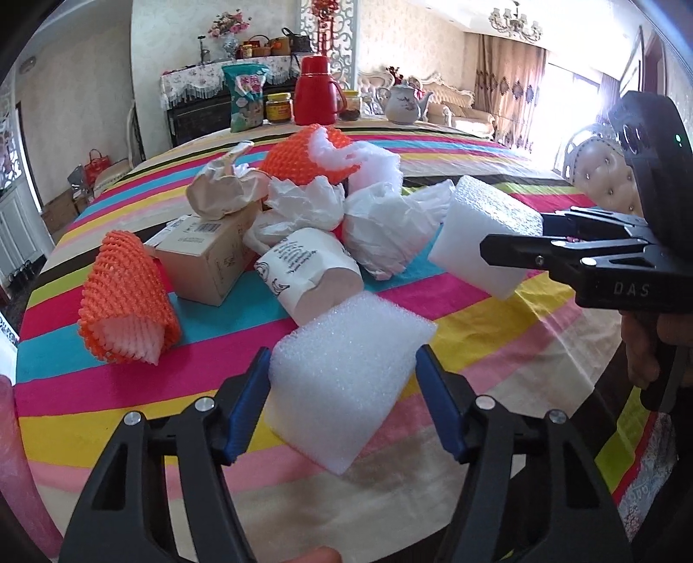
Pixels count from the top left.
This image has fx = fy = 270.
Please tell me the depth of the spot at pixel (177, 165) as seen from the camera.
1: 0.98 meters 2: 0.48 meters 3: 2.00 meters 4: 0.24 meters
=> 2
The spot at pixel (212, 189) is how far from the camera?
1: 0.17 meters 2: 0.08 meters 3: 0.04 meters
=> 1
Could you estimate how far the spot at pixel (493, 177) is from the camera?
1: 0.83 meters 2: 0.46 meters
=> 2
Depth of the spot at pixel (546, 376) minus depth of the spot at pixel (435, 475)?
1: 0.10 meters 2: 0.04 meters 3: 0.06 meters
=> 2
